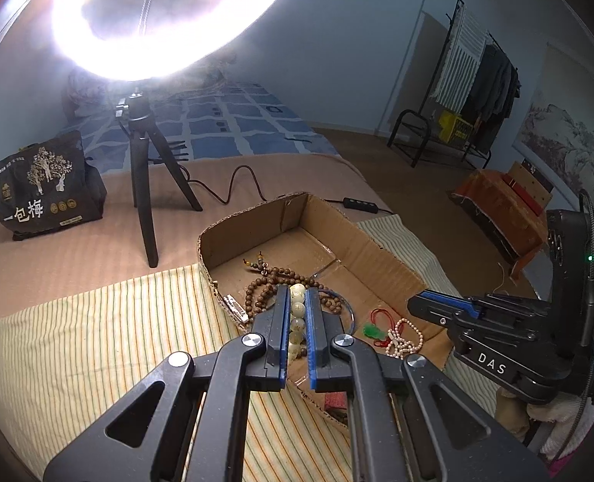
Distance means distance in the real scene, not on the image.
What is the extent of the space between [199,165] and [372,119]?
1.856 metres

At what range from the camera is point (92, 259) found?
9.09 inches

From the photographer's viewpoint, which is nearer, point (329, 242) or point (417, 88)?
point (329, 242)

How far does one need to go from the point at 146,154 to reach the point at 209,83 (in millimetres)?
820

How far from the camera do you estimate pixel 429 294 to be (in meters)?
0.177

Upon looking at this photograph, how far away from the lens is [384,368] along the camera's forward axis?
7.1 cm

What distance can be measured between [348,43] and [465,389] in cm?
187.5

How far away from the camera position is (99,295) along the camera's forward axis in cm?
20.1

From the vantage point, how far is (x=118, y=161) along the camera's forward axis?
398mm

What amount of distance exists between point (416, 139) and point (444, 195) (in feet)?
3.285

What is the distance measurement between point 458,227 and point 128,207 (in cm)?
149.1

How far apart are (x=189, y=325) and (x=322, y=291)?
15.4 centimetres

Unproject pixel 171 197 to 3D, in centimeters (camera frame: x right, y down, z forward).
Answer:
(-20.6, -7.1, 34.6)

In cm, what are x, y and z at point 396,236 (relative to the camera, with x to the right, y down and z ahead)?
(17.3, -0.7, 38.7)

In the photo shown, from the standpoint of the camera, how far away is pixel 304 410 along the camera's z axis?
0.183 meters

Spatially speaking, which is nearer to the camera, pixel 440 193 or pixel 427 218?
pixel 427 218

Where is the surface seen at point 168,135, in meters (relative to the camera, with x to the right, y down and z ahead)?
(-0.348, -0.284, 0.525)

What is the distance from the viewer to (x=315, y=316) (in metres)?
0.099

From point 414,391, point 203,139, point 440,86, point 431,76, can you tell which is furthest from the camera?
point 431,76

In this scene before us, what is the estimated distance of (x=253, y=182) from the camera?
1.358ft

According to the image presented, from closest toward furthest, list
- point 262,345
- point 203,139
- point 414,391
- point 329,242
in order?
point 414,391, point 262,345, point 329,242, point 203,139

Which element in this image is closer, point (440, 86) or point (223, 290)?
point (223, 290)

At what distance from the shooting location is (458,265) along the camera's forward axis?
3.038 ft
